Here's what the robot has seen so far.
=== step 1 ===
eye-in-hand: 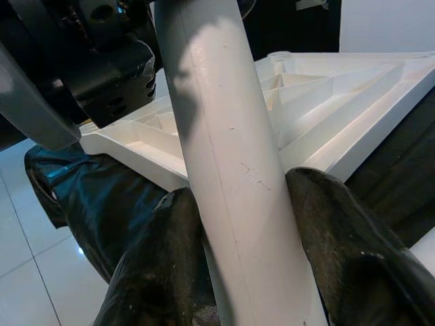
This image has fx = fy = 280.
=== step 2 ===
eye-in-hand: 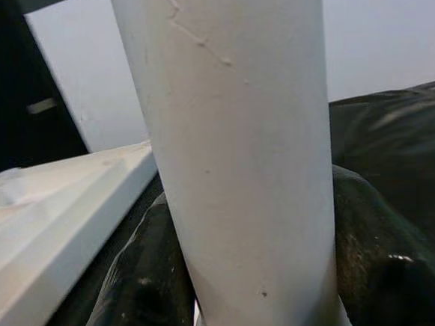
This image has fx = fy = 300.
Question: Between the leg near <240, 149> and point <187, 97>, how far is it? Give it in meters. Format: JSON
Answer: {"estimate_m": 0.013}

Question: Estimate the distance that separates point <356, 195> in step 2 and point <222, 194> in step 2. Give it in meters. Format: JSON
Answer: {"estimate_m": 0.031}

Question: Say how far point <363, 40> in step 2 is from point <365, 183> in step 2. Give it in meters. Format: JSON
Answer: {"estimate_m": 0.555}

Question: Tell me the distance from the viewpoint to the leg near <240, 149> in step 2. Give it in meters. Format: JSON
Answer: {"estimate_m": 0.054}

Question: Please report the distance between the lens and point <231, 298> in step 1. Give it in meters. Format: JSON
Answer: {"estimate_m": 0.084}

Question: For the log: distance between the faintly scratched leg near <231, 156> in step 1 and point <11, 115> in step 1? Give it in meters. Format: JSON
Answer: {"estimate_m": 0.061}

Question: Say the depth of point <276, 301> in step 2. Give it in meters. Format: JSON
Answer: {"estimate_m": 0.063}

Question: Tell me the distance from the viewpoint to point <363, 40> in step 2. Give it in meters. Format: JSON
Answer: {"estimate_m": 0.523}

